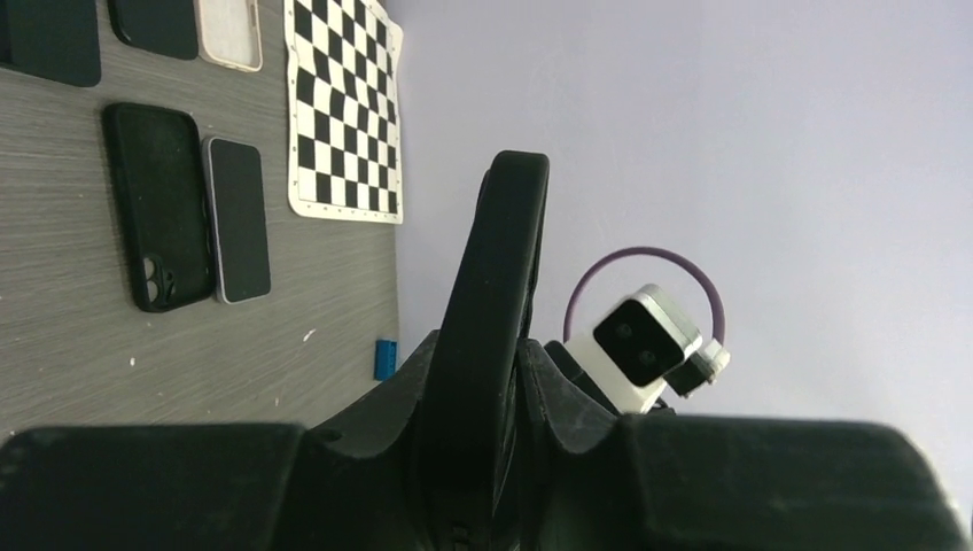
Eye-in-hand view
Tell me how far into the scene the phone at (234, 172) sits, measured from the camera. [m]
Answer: about 0.449 m
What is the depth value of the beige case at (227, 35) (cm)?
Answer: about 44.1 cm
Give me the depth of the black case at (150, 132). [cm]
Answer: about 36.4 cm
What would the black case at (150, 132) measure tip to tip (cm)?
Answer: about 15.2 cm
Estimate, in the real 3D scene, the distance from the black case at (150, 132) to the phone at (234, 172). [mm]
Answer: about 88 mm
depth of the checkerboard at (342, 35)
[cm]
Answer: about 65.5 cm
